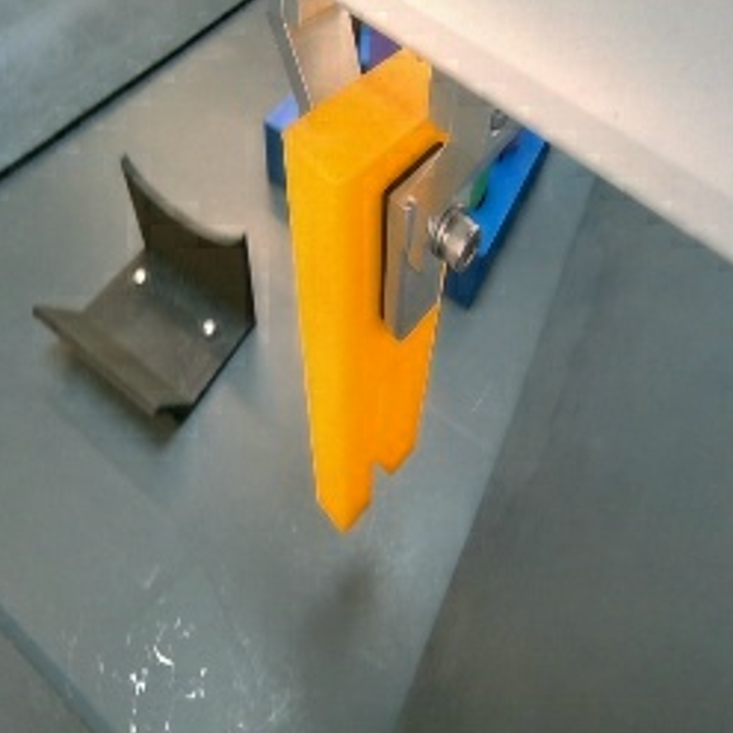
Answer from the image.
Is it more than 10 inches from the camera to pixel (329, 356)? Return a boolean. false
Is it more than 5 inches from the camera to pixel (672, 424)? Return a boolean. true
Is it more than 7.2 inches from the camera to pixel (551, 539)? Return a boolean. true
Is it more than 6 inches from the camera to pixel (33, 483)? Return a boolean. true
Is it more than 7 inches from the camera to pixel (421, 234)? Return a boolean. false
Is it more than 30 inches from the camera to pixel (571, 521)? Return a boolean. false
